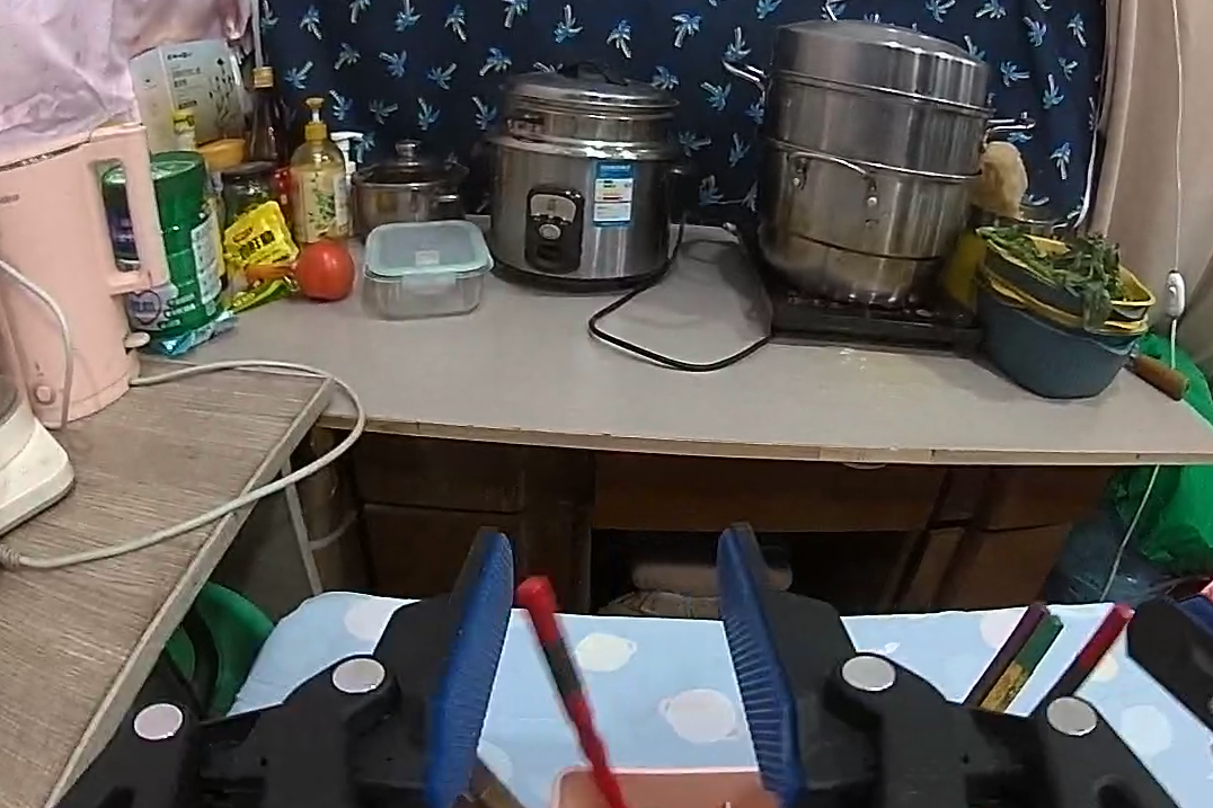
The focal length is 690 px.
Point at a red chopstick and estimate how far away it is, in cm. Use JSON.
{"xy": [563, 675], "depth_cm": 18.2}
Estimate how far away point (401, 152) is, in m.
0.990
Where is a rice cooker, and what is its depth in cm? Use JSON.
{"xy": [587, 177], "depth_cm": 80.1}
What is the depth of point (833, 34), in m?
0.676
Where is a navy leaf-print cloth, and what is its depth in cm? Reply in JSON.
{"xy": [413, 19], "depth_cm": 98.5}
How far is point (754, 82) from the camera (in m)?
1.016
